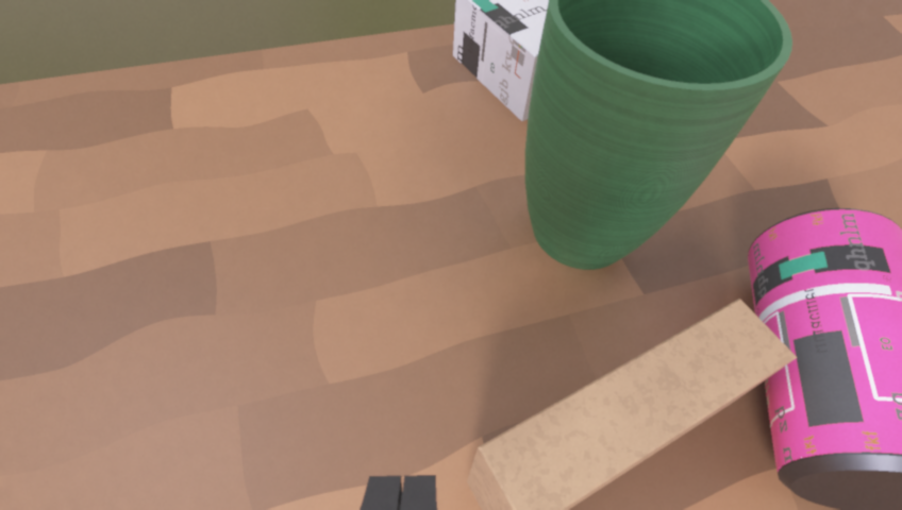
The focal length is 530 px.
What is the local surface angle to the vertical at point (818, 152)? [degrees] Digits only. 90
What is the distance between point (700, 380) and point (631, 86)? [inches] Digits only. 4
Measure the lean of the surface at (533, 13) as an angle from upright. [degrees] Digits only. 90
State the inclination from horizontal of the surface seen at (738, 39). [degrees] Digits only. 90
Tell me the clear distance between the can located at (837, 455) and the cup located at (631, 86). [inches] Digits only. 2
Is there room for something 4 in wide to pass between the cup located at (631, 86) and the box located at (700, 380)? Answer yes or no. no
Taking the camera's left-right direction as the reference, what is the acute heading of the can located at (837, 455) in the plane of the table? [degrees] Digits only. 78
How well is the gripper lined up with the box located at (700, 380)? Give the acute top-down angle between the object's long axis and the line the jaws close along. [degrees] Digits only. 28
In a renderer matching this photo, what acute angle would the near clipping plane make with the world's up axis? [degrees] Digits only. 55
